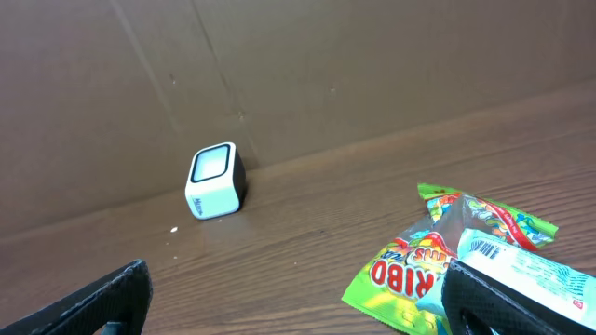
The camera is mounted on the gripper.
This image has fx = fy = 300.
The distance between the lens and the point at (330, 196) is 47.1 cm.
Along the camera's viewing axis, the point at (591, 228) is 28.2 cm out.
Relative to the camera, the point at (291, 166) sits at a depth of 61.8 cm.
The distance between the lens and the point at (66, 166) is 69.6 cm.
The camera sees the point at (182, 20) at a depth of 54.3 cm.
From where the picture was taken, the point at (456, 195) is about 31.8 cm away.
The image puts the point at (42, 99) at a depth of 62.6 cm.
